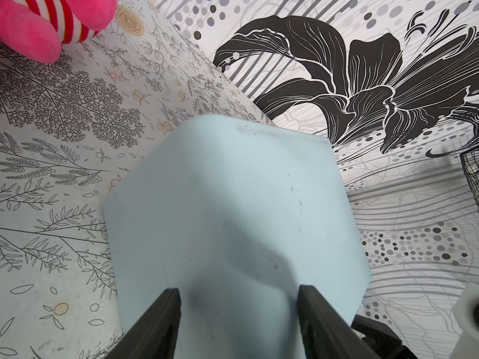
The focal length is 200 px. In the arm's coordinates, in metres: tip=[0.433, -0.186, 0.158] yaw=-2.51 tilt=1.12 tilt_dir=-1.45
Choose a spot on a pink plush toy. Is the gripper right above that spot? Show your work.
Pink plush toy: pixel (33, 25)
Spot straight below the gripper: (236, 295)
Gap right in the image ≈ -0.114 m
Gap up in the image ≈ 0.155 m
Image right, in the arm's axes = (cos(yaw), sin(yaw)) = (cos(-2.51), sin(-2.51)) = (-0.807, -0.590)
Image up, in the arm's axes = (-sin(yaw), cos(yaw)) = (0.590, -0.807)
Move = gap right · image right + gap up · image up = -0.114 · (-0.807, -0.590) + 0.155 · (0.590, -0.807) = (0.183, -0.058) m
New position = tip + move = (0.433, -0.186) + (0.183, -0.058) = (0.616, -0.244) m
Distance to move = √(0.183² + (-0.058)²) = 0.192 m
Lined up (within 0.02 m)? 0.192 ≥ 0.02, so no
